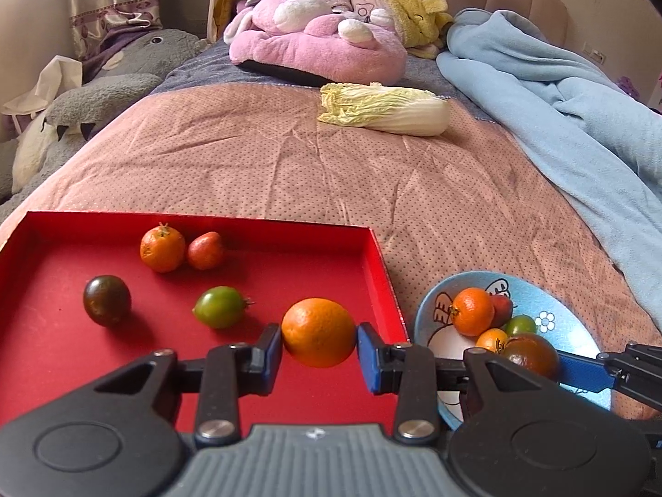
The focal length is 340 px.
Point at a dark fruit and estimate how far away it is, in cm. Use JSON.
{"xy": [106, 297], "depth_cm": 19.9}
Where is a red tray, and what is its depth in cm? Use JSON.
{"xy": [32, 306], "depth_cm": 20.4}
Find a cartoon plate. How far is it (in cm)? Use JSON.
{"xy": [558, 324], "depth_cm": 27.2}
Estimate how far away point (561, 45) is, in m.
1.481
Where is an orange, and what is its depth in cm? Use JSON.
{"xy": [318, 329], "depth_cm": 14.4}
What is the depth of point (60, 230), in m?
0.252
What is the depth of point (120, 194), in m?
0.319
